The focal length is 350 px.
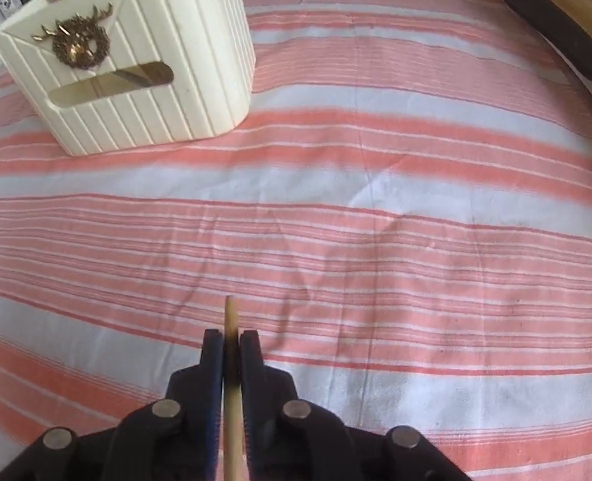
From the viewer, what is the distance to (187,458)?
6.1cm

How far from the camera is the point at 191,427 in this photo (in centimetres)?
7.0

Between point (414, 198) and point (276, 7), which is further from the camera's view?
point (276, 7)

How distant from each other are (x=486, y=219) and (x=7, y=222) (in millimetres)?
333

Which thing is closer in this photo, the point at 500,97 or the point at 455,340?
the point at 455,340

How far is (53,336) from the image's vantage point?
6.13 inches

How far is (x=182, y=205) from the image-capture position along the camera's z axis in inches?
7.73

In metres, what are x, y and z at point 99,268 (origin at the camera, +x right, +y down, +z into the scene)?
(-0.111, 0.016, 0.177)

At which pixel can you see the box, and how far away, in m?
(144, 79), 0.181 m

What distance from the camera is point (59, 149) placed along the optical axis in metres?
0.24

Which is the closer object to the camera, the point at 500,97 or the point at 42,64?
the point at 42,64

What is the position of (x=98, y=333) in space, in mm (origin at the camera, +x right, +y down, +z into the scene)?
(-101, 49, 157)

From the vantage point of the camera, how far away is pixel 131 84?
18.3cm

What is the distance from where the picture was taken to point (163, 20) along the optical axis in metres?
0.15

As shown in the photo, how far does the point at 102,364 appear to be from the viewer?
0.487 ft

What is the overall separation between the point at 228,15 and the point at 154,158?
0.11 m

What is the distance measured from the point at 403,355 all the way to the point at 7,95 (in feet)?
1.73

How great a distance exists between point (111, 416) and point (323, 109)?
8.81 inches
